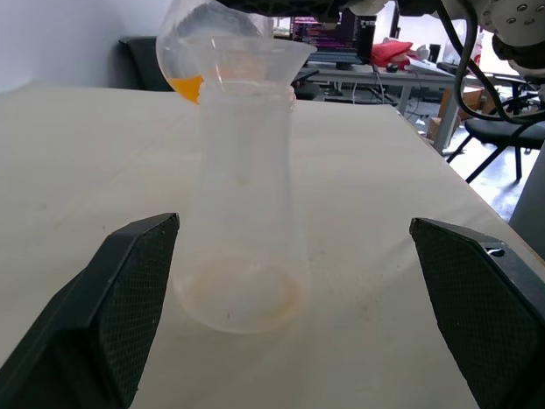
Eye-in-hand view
Input: Would you say the surface at (153, 273) or the surface at (357, 305) is farther from the camera?
(1) the surface at (153, 273)
(2) the surface at (357, 305)
Output: (2) the surface at (357, 305)
Input: Can you tell how far the surface at (120, 244) is from the camera?
(1) 17 mm
(2) 35 mm
(3) 145 mm
(4) 71 mm
Output: (4) 71 mm
Input: How far off is the surface at (444, 236) from whoever took this picture?
(1) 465 mm
(2) 264 mm
(3) 86 mm
(4) 150 mm
Output: (3) 86 mm
Input: Looking at this photo, is the surface at (114, 180) or the surface at (292, 276) farther from where the picture was taken?
(1) the surface at (292, 276)
(2) the surface at (114, 180)
Output: (2) the surface at (114, 180)
Input: Report the depth value at the surface at (116, 372).
(1) 123 mm
(2) 242 mm
(3) 62 mm
Output: (3) 62 mm
Input: Estimate the true distance between the surface at (357, 305) and the surface at (292, 276).
(1) 180 mm
(2) 72 mm
(3) 114 mm
(4) 45 mm
Output: (4) 45 mm
